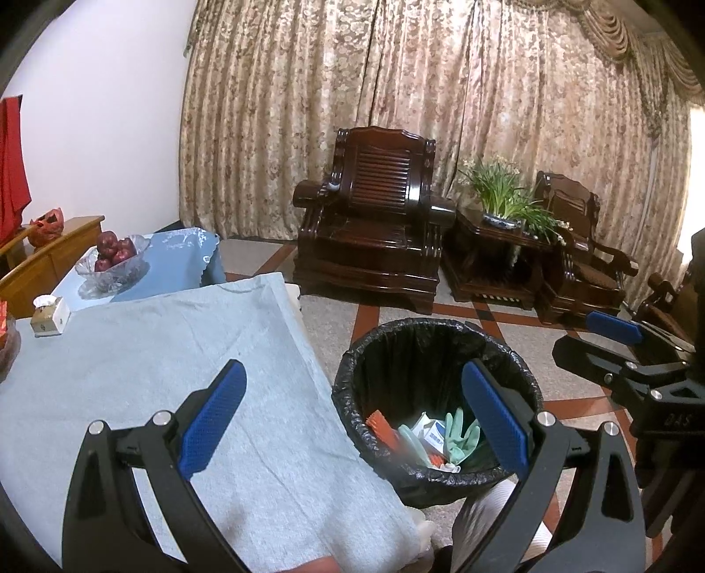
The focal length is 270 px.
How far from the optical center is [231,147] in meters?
1.927

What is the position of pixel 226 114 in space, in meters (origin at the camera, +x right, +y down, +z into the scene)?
(-1.093, -1.491, 1.770)

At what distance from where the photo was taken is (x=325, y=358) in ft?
3.717

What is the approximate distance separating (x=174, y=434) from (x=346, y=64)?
2.286 metres

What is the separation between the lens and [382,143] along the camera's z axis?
1.717 meters

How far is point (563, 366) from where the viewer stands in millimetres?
109

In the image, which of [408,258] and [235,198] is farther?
[235,198]

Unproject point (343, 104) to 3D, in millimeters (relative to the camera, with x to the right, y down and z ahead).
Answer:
(-82, -1389, 1697)

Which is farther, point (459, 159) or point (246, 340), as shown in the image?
point (459, 159)

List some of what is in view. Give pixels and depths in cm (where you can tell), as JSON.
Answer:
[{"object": "potted plant", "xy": [502, 207], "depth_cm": 146.9}, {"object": "black liner", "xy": [441, 328], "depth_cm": 50.6}, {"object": "orange strip", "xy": [382, 426], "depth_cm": 47.7}, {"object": "small tissue box", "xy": [46, 313]}, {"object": "table", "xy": [154, 353], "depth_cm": 38.4}]

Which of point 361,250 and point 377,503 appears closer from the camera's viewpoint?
point 377,503

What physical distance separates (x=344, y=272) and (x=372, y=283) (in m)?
0.162

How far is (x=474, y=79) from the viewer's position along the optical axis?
4.736 ft

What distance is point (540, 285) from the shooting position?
5.053 feet

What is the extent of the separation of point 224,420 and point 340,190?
73.53 inches

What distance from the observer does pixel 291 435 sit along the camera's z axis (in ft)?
1.015

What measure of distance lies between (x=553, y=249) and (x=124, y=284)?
7.076 ft

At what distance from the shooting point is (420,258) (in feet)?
4.501
